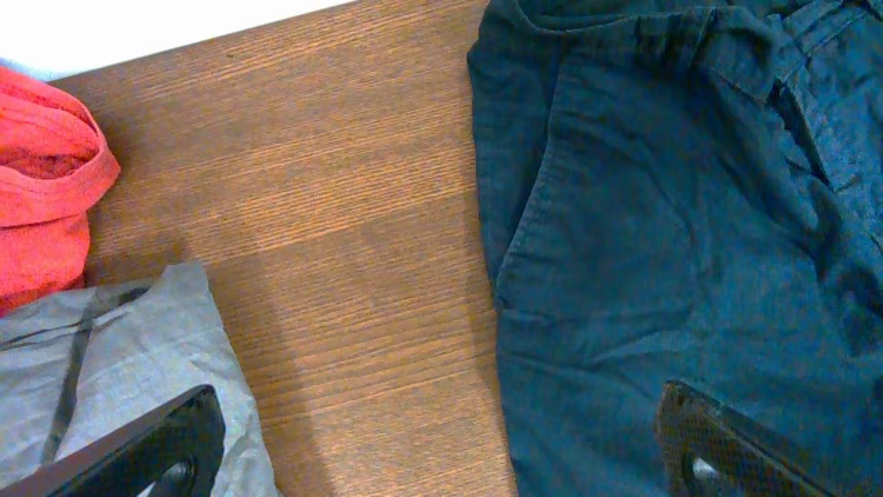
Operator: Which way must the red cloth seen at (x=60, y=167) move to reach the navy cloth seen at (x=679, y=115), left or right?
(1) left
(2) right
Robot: (2) right
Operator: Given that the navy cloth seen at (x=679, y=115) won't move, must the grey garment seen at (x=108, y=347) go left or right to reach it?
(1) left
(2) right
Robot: (2) right
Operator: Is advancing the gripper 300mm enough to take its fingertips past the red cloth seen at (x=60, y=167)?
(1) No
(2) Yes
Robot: (2) Yes
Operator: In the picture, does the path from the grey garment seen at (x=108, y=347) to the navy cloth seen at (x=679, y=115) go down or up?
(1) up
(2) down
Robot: (1) up
